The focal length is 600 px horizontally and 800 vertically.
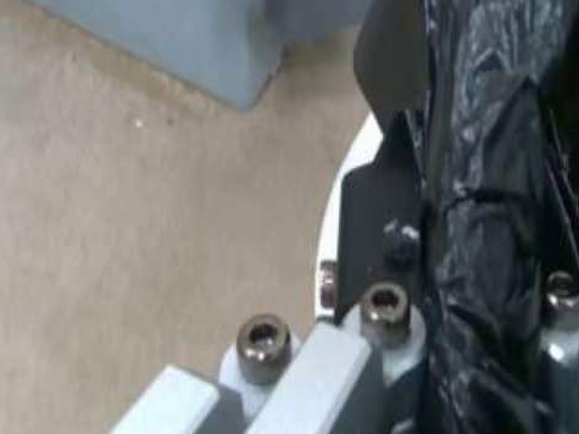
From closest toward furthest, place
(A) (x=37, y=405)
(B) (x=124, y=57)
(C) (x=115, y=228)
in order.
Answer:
1. (A) (x=37, y=405)
2. (C) (x=115, y=228)
3. (B) (x=124, y=57)

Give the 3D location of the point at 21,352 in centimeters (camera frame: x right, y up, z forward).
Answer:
(-21.0, -8.0, 50.2)

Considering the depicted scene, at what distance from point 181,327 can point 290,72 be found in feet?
0.81

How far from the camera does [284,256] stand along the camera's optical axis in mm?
551

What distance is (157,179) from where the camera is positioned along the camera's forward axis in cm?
58.0

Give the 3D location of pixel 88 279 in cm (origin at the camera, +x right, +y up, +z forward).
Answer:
(-16.9, -3.9, 53.3)

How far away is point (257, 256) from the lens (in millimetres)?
550

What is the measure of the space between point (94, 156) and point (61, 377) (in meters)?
0.17

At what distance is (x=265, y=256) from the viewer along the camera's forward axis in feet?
1.81

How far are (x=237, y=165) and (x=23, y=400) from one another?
0.23 metres

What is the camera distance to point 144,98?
62.1 centimetres

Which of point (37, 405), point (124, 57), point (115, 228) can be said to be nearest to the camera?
point (37, 405)

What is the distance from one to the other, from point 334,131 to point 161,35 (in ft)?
0.60

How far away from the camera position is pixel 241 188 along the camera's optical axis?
1.907 ft

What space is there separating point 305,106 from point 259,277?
0.527 feet

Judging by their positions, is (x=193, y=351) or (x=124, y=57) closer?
(x=193, y=351)

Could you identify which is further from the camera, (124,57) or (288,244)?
(124,57)

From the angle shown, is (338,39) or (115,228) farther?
(338,39)

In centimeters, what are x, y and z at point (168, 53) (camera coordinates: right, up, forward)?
(-11.7, 12.1, 59.7)

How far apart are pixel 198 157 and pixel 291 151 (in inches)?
3.61

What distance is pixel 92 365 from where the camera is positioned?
50.1cm

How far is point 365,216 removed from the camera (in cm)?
12.9

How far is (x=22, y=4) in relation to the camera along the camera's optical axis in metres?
0.67
